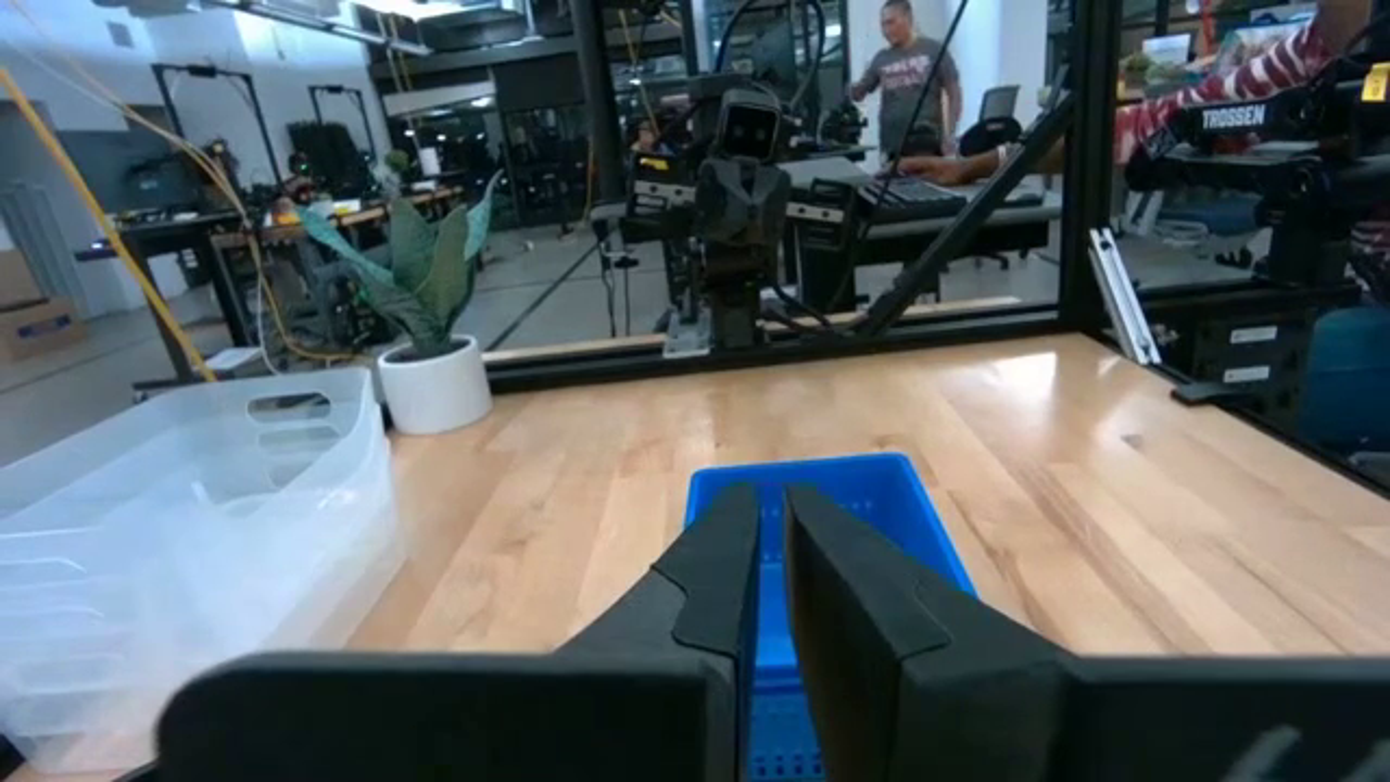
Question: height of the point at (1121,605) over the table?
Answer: Approx. 0.0 cm

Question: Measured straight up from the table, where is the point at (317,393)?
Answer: Approx. 11.5 cm

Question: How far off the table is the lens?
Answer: Approx. 24.6 cm

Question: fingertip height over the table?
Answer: Approx. 18.7 cm

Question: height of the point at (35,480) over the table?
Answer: Approx. 11.9 cm

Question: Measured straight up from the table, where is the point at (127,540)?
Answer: Approx. 12.4 cm

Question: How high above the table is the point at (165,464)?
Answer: Approx. 9.2 cm

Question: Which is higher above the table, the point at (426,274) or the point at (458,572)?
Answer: The point at (426,274)

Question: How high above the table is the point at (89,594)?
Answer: Approx. 10.2 cm

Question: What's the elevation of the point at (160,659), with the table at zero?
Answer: Approx. 6.5 cm

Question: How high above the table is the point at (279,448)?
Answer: Approx. 8.2 cm

